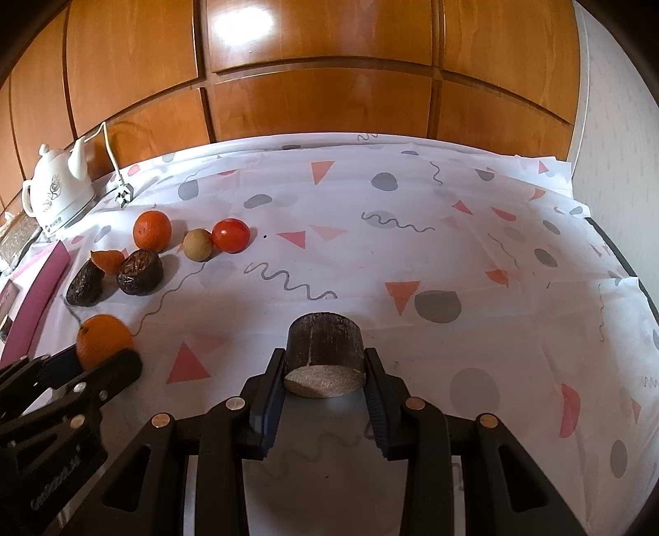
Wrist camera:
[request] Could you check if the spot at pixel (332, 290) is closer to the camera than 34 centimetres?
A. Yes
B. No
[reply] A
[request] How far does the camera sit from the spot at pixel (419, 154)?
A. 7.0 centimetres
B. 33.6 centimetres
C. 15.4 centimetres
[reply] B
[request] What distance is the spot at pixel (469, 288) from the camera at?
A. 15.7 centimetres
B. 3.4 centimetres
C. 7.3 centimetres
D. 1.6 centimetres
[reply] A
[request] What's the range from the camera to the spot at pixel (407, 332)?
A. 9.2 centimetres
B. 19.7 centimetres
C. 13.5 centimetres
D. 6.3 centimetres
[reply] C
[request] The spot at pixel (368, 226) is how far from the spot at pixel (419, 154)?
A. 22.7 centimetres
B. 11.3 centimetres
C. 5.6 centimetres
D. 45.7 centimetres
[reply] A
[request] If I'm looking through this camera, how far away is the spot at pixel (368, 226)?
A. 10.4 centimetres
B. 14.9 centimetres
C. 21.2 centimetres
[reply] C
